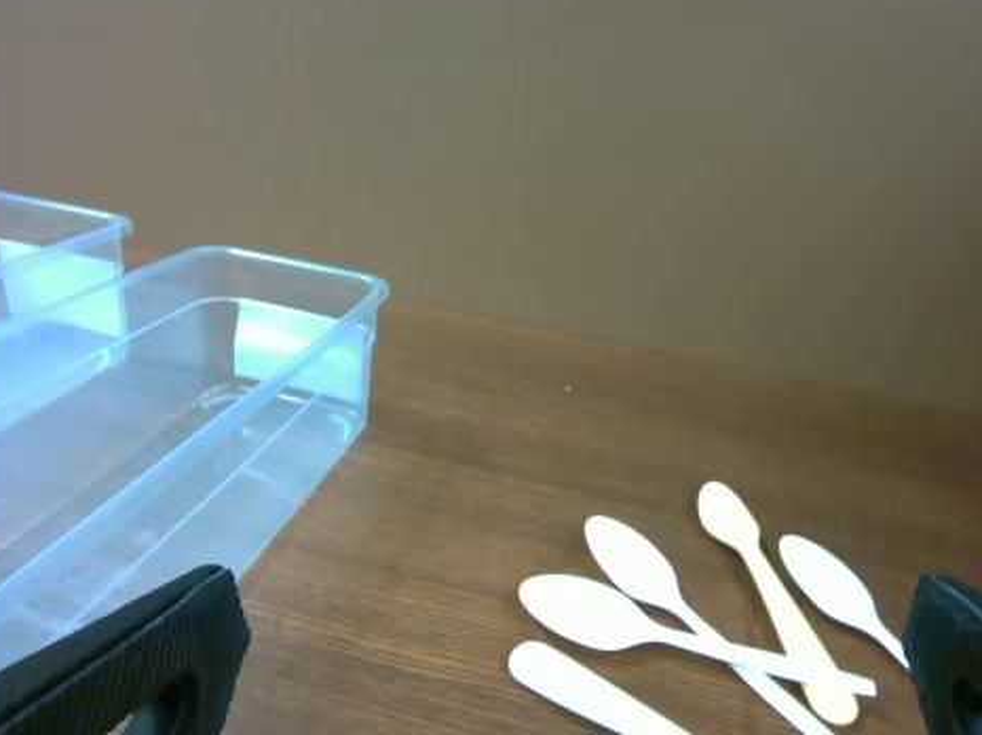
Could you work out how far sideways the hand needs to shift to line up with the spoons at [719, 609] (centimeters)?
7.5 cm right
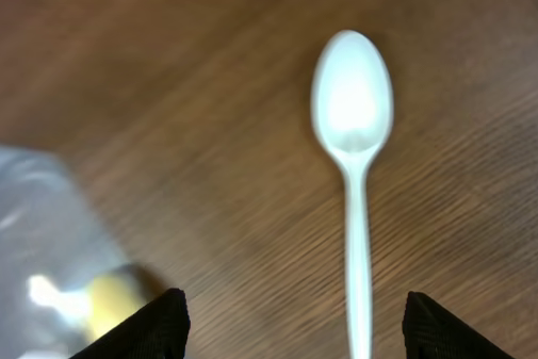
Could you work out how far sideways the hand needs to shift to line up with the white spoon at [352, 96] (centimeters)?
2.8 cm right
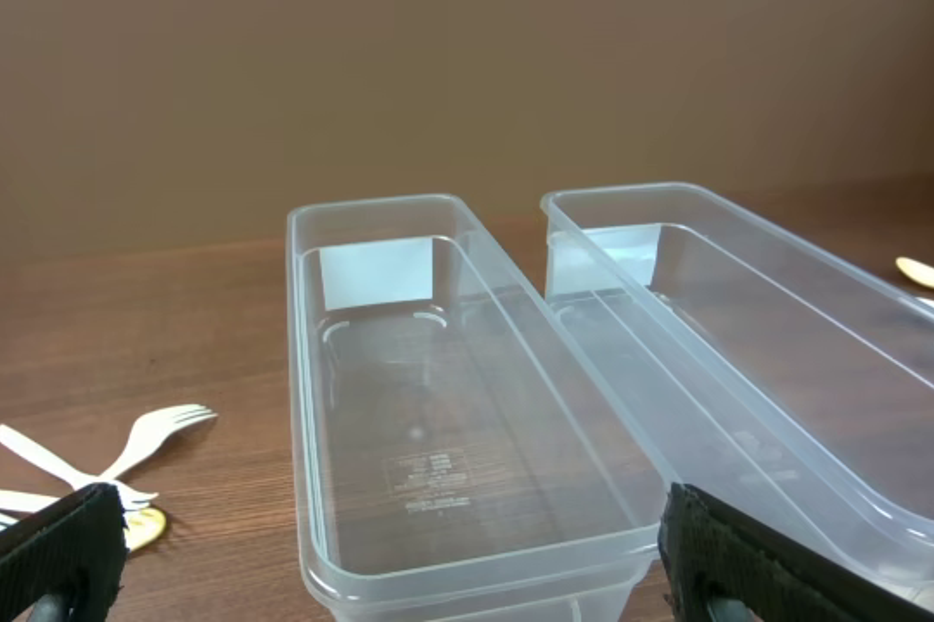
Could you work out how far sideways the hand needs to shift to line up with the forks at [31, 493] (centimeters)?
20.7 cm left
